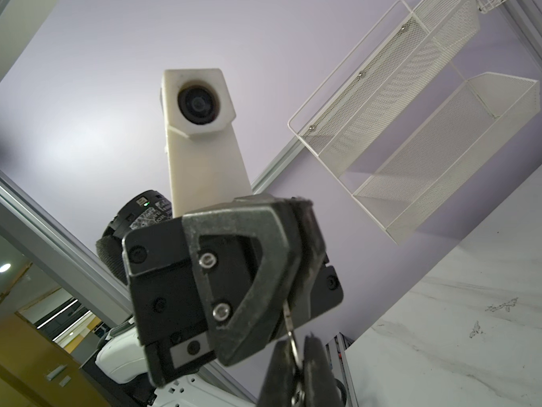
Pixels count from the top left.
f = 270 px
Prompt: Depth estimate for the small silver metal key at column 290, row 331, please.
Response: 3.7 inches

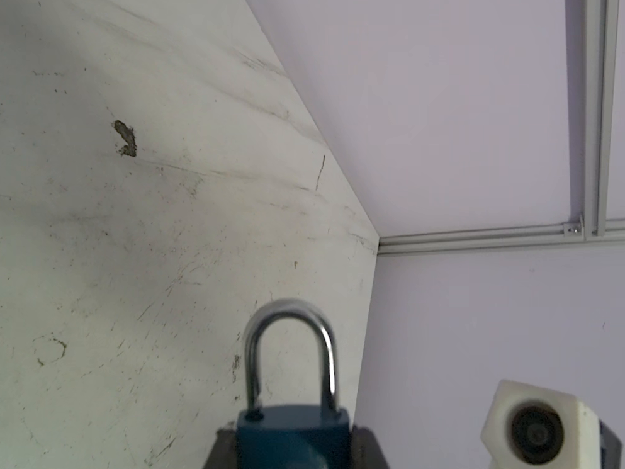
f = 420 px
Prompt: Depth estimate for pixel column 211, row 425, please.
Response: 17.2 inches

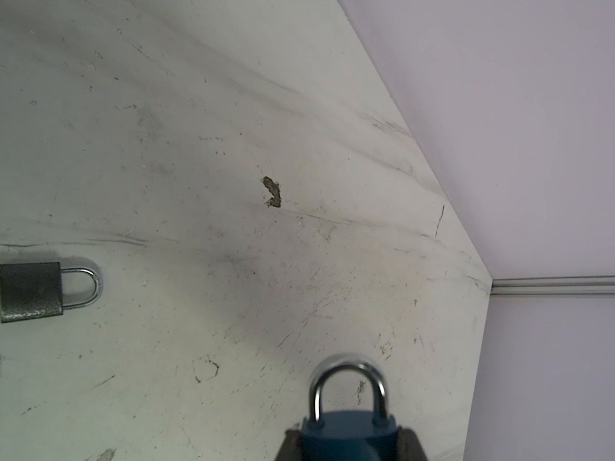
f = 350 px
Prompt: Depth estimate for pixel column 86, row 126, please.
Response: 10.7 inches

